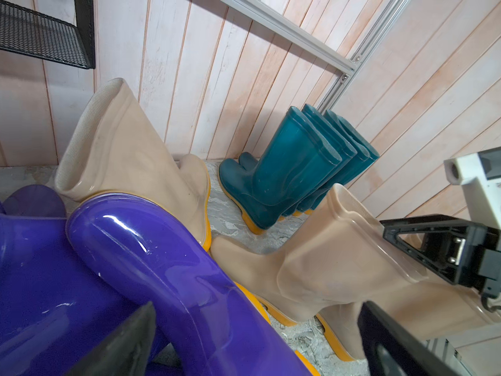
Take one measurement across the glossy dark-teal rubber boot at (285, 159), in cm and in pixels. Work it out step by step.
Real size ≈ 26.1 cm
Opposite edges: (236, 203), (318, 131)
Size in the image = √((318 − 236)² + (203 − 131)²) = 109 px
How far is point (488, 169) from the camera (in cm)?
22.2
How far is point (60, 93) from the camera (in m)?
0.363
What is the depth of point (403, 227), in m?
0.240
